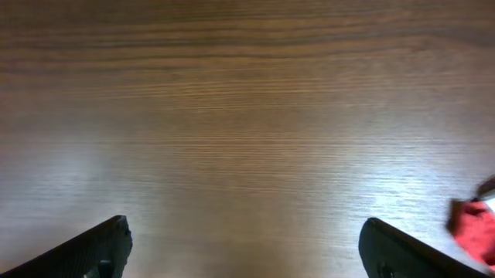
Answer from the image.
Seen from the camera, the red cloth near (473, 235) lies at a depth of 8.2 in.
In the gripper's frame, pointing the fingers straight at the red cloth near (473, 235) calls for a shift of 7.5 in right and 3.5 in down.
